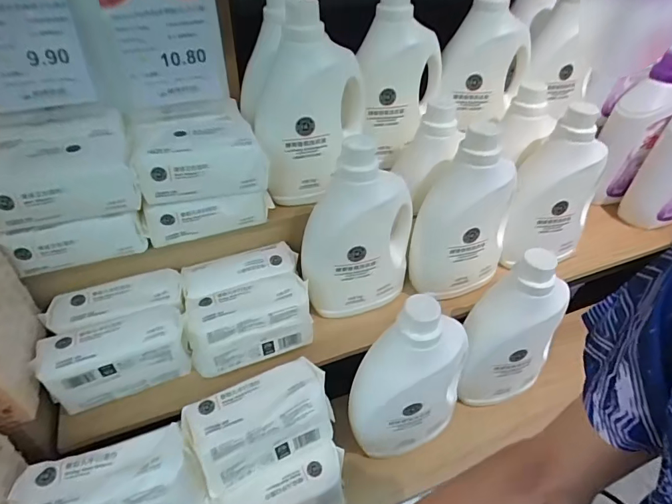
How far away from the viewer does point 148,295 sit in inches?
26.61

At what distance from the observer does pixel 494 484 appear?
0.408 m

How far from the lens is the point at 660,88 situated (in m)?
1.002

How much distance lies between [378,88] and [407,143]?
4.78 inches

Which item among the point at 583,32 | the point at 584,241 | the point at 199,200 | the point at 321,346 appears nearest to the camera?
the point at 199,200

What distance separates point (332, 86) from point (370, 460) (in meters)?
0.635

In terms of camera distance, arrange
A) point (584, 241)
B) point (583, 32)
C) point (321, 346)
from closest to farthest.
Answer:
1. point (321, 346)
2. point (583, 32)
3. point (584, 241)

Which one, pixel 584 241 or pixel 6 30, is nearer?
pixel 6 30

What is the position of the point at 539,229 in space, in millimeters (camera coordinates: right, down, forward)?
(382, -43, 816)

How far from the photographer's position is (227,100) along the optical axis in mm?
774

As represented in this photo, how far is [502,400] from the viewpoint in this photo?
2.611 ft

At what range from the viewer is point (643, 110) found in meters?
1.003

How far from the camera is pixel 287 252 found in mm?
753

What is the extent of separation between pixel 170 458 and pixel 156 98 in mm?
547

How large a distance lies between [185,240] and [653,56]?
1.152 m

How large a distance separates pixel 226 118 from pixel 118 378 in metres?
0.438

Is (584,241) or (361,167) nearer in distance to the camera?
(361,167)

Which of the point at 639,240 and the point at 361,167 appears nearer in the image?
the point at 361,167

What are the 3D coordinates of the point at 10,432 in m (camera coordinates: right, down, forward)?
(-0.411, 0.228, 0.550)

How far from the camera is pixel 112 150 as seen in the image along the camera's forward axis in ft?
2.081

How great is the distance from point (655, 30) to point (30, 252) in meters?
1.364

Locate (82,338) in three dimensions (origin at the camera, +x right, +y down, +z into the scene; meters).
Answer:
(-0.356, 0.122, 0.612)

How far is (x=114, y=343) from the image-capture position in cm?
60.8
